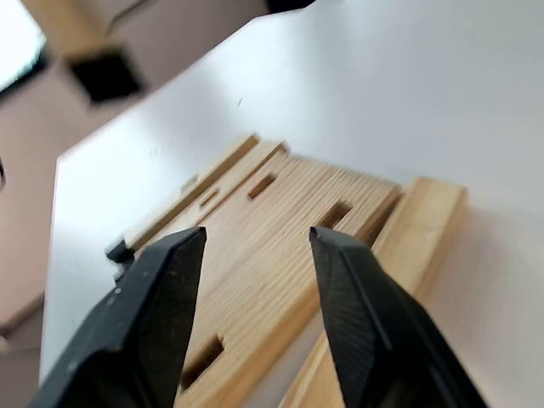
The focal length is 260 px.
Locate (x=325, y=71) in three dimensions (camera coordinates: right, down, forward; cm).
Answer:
(9.1, -23.1, 40.7)

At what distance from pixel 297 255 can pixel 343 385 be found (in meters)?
0.119

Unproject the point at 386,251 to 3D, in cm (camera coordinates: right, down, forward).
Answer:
(7.5, 2.1, 16.4)

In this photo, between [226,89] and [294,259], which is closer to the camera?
[294,259]

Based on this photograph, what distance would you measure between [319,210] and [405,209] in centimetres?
6.1

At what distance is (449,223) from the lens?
0.160m

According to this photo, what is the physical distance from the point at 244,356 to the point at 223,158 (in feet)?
0.780

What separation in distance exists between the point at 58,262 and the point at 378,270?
0.450 meters

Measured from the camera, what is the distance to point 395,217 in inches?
6.85

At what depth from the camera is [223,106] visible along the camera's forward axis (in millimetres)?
482

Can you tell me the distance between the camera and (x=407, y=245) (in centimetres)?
16.1

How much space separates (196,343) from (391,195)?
0.171 m

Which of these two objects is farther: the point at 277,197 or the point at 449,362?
the point at 277,197

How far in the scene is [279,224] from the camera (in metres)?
0.213

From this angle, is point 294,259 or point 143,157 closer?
point 294,259

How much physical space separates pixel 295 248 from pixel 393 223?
0.069 m

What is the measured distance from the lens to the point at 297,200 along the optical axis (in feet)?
0.732

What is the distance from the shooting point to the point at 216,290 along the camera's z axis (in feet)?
0.648

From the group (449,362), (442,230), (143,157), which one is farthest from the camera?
(143,157)

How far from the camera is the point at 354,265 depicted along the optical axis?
0.218ft

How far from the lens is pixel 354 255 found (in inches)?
2.73

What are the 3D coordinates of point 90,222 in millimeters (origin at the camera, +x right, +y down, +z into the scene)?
(-278, 6, 406)

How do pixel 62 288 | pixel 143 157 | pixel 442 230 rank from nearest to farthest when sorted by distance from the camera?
pixel 442 230, pixel 62 288, pixel 143 157
